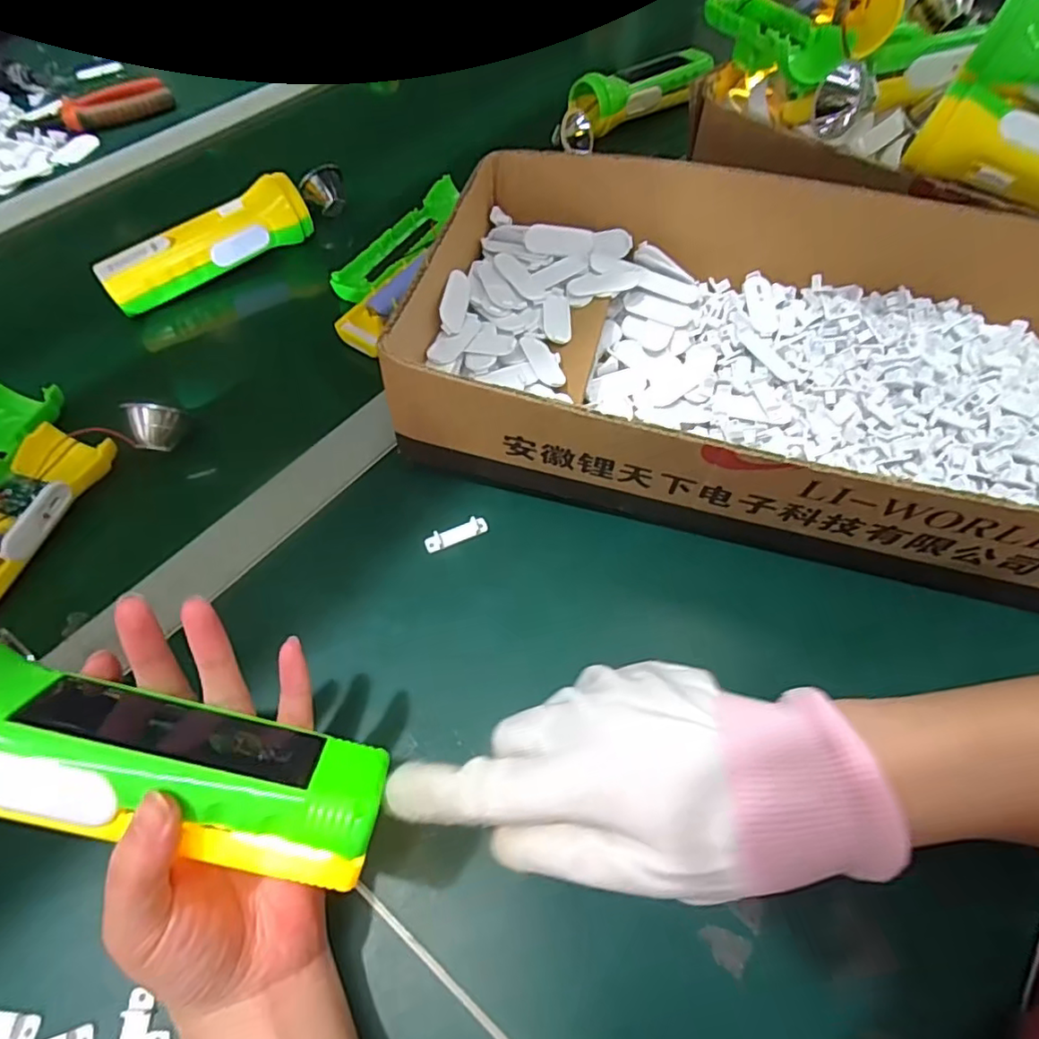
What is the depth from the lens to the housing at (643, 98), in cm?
59.9
